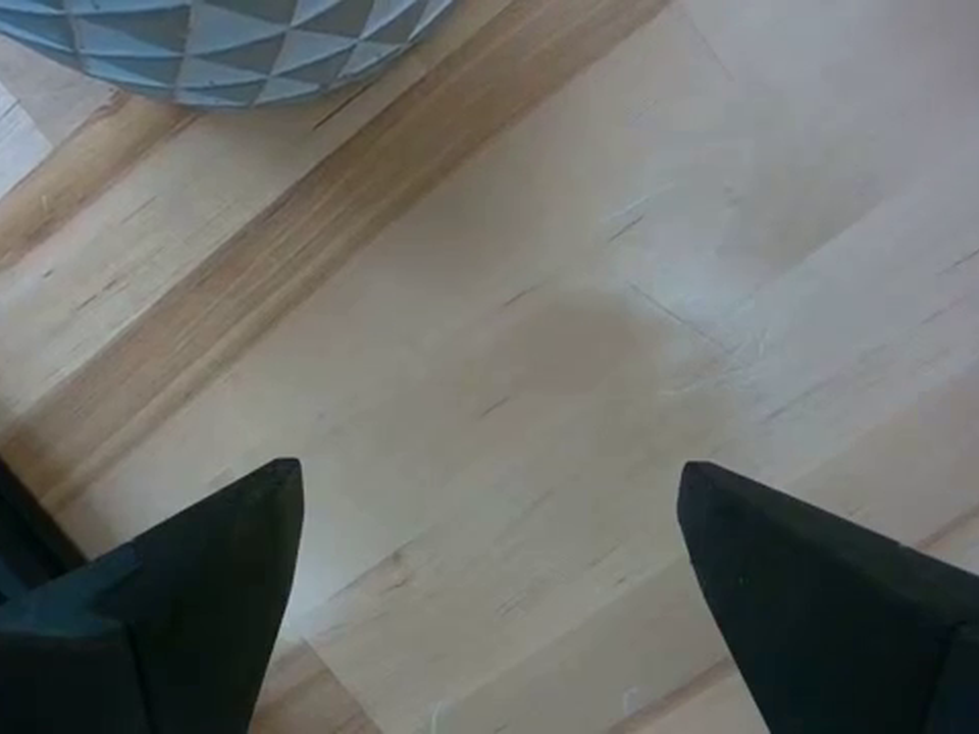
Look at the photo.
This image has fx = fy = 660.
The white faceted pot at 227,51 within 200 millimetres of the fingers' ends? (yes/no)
Yes
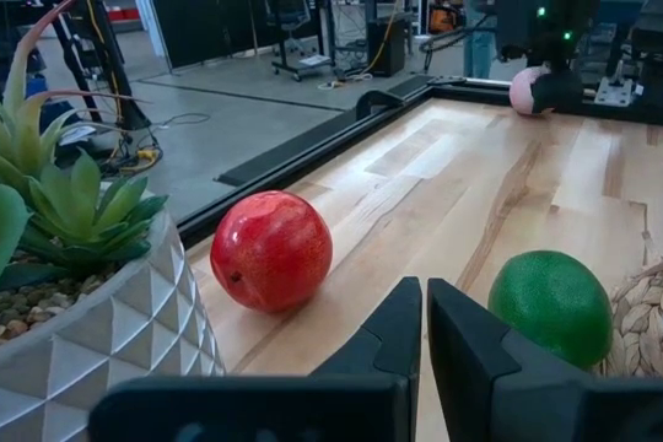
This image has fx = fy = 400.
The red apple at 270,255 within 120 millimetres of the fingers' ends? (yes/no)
No
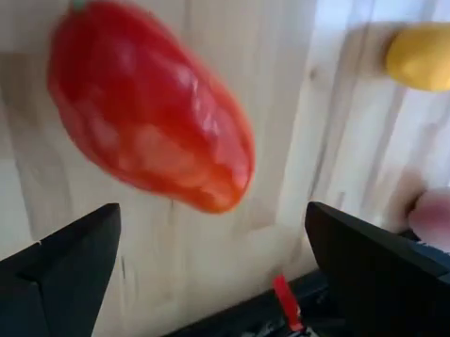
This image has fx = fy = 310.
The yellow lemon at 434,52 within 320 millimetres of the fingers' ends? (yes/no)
Yes
